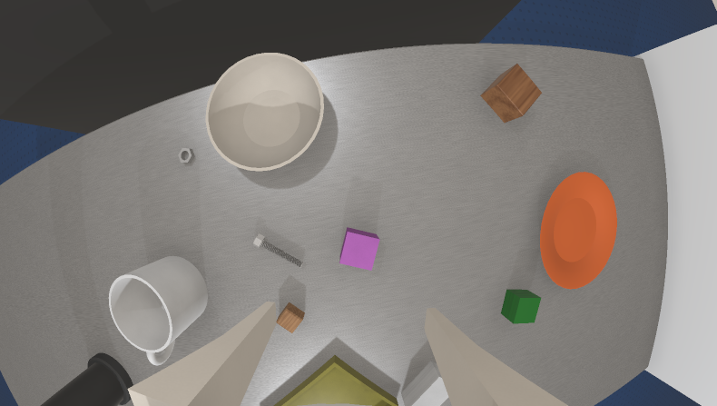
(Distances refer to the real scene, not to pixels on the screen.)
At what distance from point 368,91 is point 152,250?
31.5 cm

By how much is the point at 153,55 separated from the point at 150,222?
594 millimetres

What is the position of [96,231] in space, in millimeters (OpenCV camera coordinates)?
(-353, 37, 297)

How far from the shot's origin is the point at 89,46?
17.10 inches

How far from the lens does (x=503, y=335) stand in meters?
0.332

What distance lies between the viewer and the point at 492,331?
0.331 meters

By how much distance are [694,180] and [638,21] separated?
1.689 m

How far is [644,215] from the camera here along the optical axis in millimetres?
338

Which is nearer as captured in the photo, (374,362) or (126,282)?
(126,282)

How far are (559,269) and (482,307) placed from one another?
0.379 feet

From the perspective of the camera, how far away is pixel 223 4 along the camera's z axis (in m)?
0.514

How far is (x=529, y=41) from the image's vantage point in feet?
3.180

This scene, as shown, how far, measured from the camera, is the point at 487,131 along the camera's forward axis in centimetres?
31.6

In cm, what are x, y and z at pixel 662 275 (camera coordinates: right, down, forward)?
(57.9, 13.6, 35.0)

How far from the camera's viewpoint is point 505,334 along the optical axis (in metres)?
0.332

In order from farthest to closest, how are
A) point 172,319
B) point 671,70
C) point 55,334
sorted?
point 55,334 → point 671,70 → point 172,319

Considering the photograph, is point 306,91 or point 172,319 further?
point 306,91
